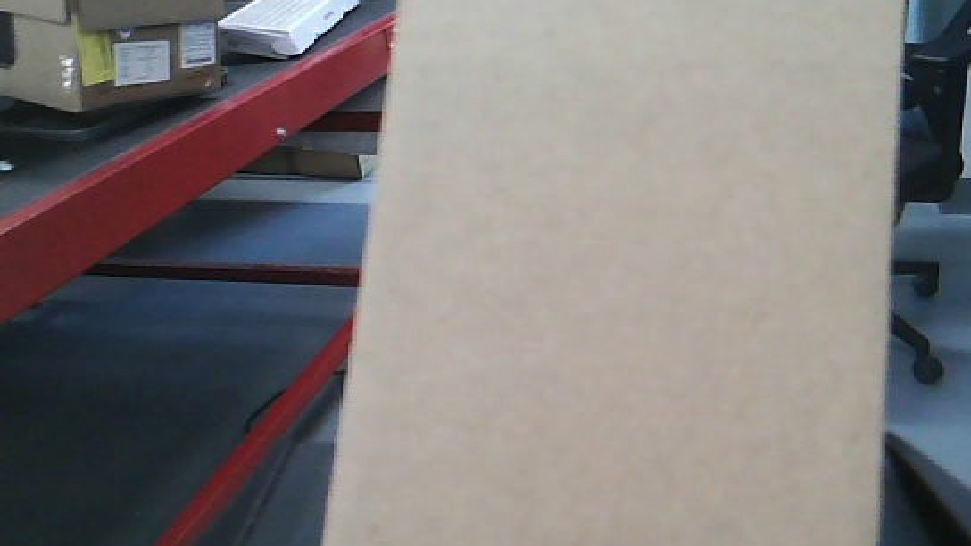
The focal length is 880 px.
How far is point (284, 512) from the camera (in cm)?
8.6
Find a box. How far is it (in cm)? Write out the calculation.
Pixel: (627, 264)
Edge pixels: (364, 271), (888, 297)
Apparent span = √((888 − 364)² + (297 − 271)²) = 525 px
True span ≈ 4.7 cm
Distance from the camera = focal length × true span ÷ apparent span = 880 × 4.7 ÷ 525 = 7.9 cm
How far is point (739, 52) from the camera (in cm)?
8.2
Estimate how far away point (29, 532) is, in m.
1.528
